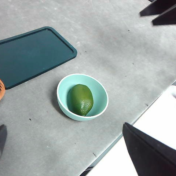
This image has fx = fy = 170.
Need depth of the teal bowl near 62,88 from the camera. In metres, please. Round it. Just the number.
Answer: 0.41
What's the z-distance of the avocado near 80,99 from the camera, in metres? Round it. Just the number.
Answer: 0.38
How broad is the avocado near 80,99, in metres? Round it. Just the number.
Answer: 0.05
